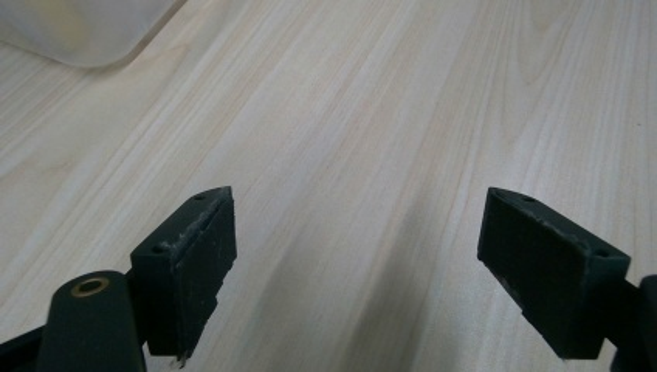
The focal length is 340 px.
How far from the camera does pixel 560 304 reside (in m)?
0.070

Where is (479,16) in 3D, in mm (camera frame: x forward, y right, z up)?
(189, 86, 96)

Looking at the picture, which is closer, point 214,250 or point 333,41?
point 214,250

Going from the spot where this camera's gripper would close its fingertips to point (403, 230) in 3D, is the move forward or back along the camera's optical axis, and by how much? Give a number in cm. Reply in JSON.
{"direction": "forward", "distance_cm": 2.2}

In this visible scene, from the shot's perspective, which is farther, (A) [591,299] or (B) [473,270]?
(B) [473,270]

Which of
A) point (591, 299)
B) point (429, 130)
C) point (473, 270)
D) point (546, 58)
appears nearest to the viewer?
point (591, 299)

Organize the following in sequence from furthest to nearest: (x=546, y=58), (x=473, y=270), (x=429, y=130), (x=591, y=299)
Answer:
(x=546, y=58) > (x=429, y=130) > (x=473, y=270) > (x=591, y=299)

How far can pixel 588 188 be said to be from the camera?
0.145 m

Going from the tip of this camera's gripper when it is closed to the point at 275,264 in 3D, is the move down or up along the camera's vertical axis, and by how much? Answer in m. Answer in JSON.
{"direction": "down", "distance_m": 0.022}

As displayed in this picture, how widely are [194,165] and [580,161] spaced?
0.172 meters

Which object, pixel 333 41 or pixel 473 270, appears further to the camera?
pixel 333 41

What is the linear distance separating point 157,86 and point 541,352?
0.197m

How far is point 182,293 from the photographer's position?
0.215 feet

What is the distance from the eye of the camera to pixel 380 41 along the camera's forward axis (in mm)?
180

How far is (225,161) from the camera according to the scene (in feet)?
0.482

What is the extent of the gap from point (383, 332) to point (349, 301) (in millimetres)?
16

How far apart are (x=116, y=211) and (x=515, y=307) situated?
0.160 m

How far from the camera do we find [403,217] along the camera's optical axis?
0.452ft

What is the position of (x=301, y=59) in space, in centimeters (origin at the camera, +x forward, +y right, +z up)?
(17.3, -1.4, 6.5)

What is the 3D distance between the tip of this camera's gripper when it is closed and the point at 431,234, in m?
0.040

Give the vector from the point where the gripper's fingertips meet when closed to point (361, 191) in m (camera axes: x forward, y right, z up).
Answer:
(0.029, 0.004, 0.005)

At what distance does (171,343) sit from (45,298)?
0.091 metres

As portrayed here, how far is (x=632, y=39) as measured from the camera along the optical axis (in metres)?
0.183

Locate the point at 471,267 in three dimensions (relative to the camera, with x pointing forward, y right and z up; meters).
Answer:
(0.130, 0.055, -0.031)

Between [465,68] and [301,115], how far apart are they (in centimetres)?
8.9

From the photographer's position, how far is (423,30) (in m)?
0.184

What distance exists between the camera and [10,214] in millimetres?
135
